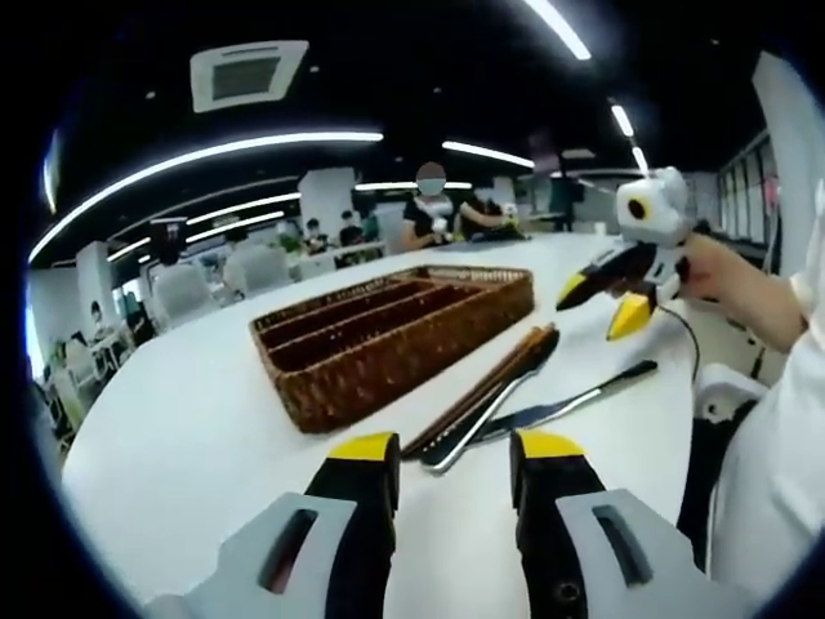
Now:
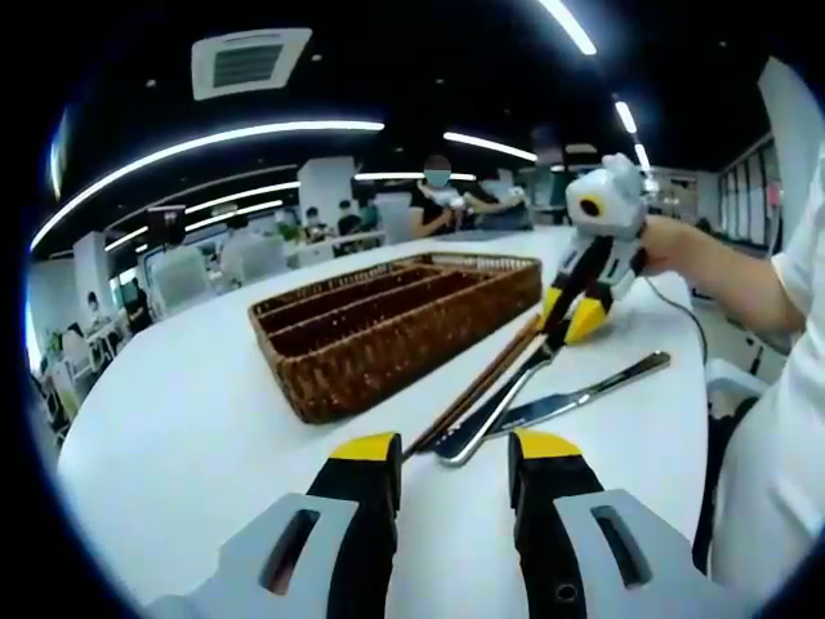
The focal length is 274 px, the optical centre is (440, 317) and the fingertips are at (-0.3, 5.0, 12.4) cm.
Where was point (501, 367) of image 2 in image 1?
[489, 378]
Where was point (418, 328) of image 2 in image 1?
[410, 342]
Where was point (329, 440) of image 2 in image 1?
[325, 446]
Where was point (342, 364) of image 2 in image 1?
[335, 378]
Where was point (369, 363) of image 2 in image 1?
[361, 377]
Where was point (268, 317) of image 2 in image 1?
[268, 333]
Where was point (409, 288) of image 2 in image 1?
[402, 303]
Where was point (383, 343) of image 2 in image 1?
[376, 358]
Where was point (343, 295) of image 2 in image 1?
[340, 310]
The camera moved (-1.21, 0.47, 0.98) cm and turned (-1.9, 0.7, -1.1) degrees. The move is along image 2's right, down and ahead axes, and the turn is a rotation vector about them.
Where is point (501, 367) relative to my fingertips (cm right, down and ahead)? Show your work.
Match in image 1: (489, 378)
Lens distortion: small
Without the rotation = (489, 378) rotated by (1.9, -0.7, 1.1) degrees = (484, 369)
Disparity in x = 484 - 501 = -17 px
Pixels from centre = 484 - 440 = 44 px
Depth = (focal length × move right - pixels from centre × move ahead) / disparity = (274 × (-1.21) - 44 × 0.98) / (-17) = (-331.54 - 43.12) / (-17) = -374.66 / (-17) = 22.0 cm
Right of the camera ≈ 5.1 cm
Down from the camera ≈ 4.1 cm
Offset = (right, down, depth) - fingertips = (5.1, 4.1, 22.0) - (-0.3, 5.0, 12.4) = (5.4, -0.9, 9.6) cm
Is that point where the fingertips would close? no
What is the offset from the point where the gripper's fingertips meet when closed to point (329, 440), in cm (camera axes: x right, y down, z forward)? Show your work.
Match in image 1: (325, 446)
Lens distortion: too large to triangulate
Estimated depth ≈ 15.4 cm
Right of the camera ≈ -7.2 cm
Down from the camera ≈ 8.0 cm
Offset = (right, down, depth) - fingertips = (-7.2, 8.0, 15.4) - (-0.3, 5.0, 12.4) = (-6.9, 3.0, 3.0) cm
Is that point where the fingertips would close? no
